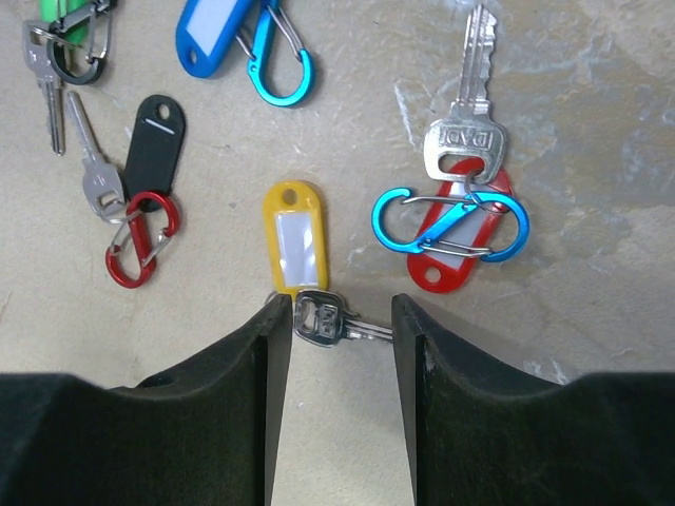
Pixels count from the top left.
> Where the silver key located at 319,319 currently is, that's where the yellow tag located at 293,248 should go; what's the move in the camera's left/right, up/down and forward/back directions?
[A] right 9 mm, up 28 mm, forward 4 mm [B] right 9 mm, down 28 mm, forward 4 mm
[B]
> The direction from the silver key to the black tag located at 154,142 in the image: down or up?
[A] up [B] down
[A]
> The black tag located at 154,142 doesn't move. Which way, right or left, does the silver key need to travel in the image to reach it?
[A] left [B] right
[A]
> For the black tag located at 154,142 to end up at the blue clip located at 448,224, does it shift right or left?
[A] right [B] left
[A]
> In the image, does the silver key appear up or down from the red clip located at 138,242?
[A] down [B] up
[A]
